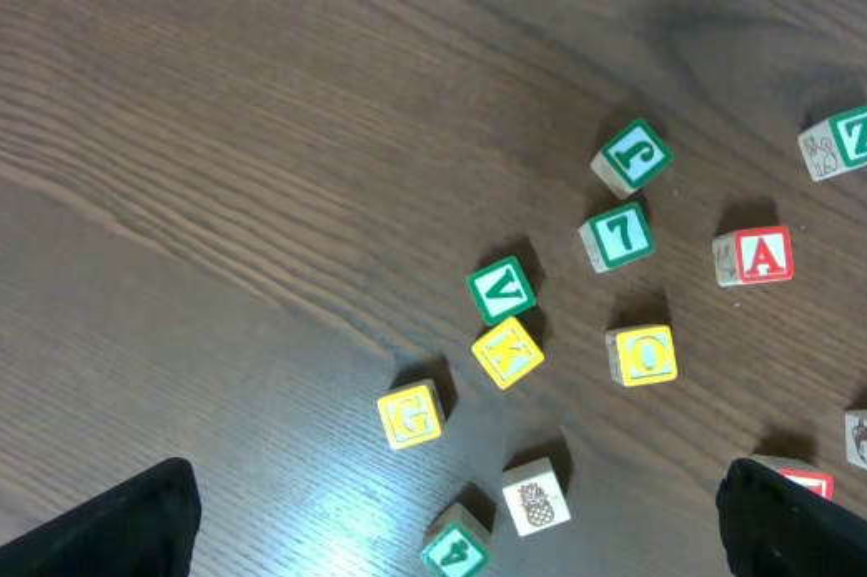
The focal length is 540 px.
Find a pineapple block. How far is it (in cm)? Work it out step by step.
Pixel: (533, 491)
Edges: (507, 506), (559, 487)
Span in pixels = √((559 - 507)² + (506 - 487)²) = 55 px
Actual span ≈ 3.0 cm
Distance = focal length · actual span / span in pixels = 540 · 3.0 / 55 = 29.5 cm
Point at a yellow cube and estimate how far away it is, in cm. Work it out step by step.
Pixel: (510, 356)
Edges: (491, 331), (524, 375)
Span in pixels = √((524 - 491)² + (375 - 331)²) = 55 px
Actual span ≈ 3.0 cm
Distance = focal length · actual span / span in pixels = 540 · 3.0 / 55 = 29.5 cm
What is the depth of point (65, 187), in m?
0.35
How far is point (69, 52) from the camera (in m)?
0.35
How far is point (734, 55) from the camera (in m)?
0.33
